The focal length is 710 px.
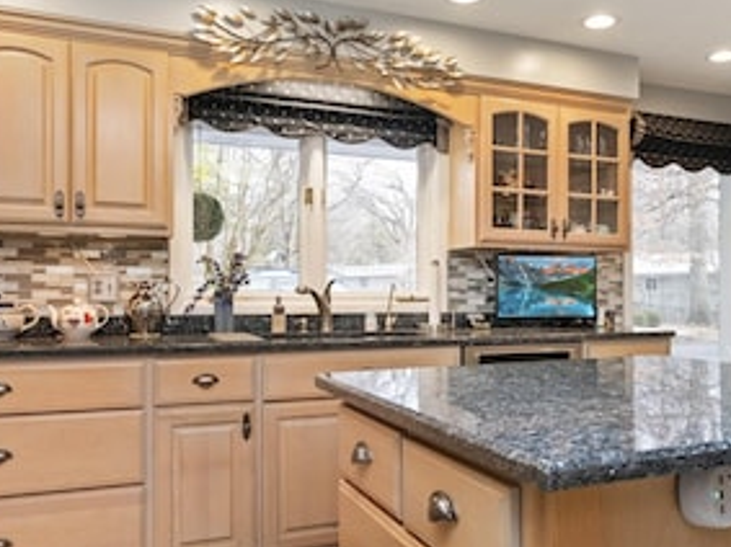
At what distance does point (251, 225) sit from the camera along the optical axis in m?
3.42

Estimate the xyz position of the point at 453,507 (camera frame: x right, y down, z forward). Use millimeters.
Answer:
(135, 349, 1055)

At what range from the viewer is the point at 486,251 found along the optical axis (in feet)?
12.1

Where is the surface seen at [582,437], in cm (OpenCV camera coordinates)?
(29, 22, 93)

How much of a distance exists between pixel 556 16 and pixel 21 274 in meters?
2.63

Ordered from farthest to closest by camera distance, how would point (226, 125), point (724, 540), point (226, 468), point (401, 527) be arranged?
point (226, 125) > point (226, 468) > point (401, 527) > point (724, 540)

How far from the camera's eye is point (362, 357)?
9.54 ft

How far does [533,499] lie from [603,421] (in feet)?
0.66

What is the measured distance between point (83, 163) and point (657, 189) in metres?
3.42

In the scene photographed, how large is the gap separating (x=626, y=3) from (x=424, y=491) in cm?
278

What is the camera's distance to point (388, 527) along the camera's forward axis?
51.1 inches

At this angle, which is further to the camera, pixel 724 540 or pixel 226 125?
pixel 226 125

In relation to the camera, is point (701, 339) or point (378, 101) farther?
point (701, 339)

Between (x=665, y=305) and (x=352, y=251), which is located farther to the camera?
(x=665, y=305)

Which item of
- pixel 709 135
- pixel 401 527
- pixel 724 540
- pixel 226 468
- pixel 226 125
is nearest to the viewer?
pixel 724 540

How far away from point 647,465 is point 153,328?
2.60m

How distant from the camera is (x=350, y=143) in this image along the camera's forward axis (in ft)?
11.5

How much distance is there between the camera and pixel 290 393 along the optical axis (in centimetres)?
281

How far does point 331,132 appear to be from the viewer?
3.42m

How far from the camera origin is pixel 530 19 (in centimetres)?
338

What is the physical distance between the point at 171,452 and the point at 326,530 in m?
0.69

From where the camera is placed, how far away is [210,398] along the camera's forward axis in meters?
2.70

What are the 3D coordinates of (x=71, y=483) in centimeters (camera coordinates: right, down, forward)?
(-100, 73, 254)
